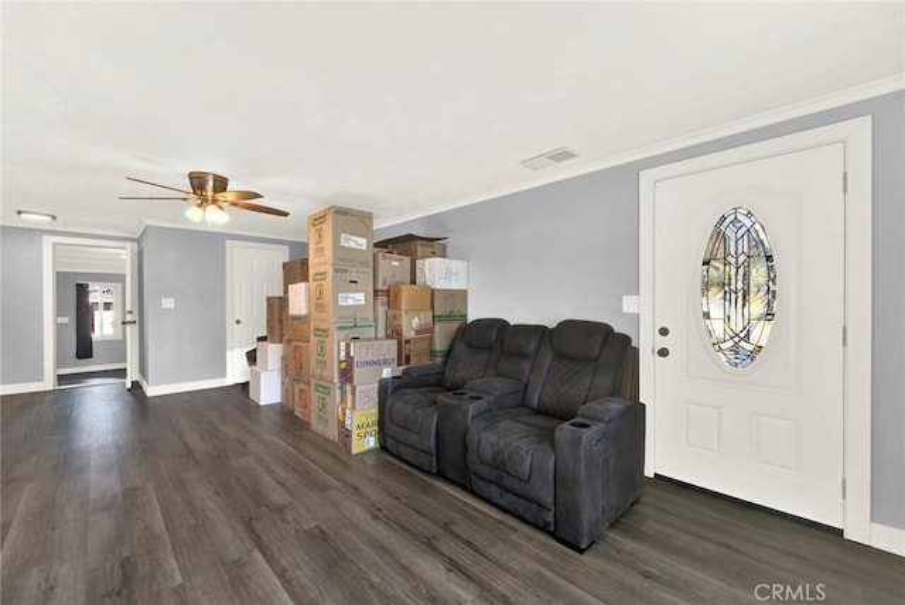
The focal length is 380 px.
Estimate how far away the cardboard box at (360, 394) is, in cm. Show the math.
Edges: (341, 396), (378, 396)
Actual span ~ 31.3 cm
Apparent span = 378 - 341 = 37 px
Distance from the camera = focal length * actual span / apparent span = 380 * 31.3 / 37 = 321.5 cm
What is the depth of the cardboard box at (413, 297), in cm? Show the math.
Edges: (389, 297), (431, 297)
Actual span ~ 40.6 cm
Apparent span = 431 - 389 = 42 px
Distance from the camera = focal length * actual span / apparent span = 380 * 40.6 / 42 = 367.3 cm
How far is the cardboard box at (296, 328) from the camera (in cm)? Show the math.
Edges: (297, 316), (297, 341)
Actual span ~ 26.8 cm
Apparent span = 341 - 316 = 25 px
Distance from the camera = focal length * actual span / apparent span = 380 * 26.8 / 25 = 407.4 cm
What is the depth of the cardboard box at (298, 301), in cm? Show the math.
Edges: (297, 282), (297, 316)
Actual span ~ 34.7 cm
Apparent span = 316 - 282 = 34 px
Distance from the camera = focal length * actual span / apparent span = 380 * 34.7 / 34 = 387.8 cm
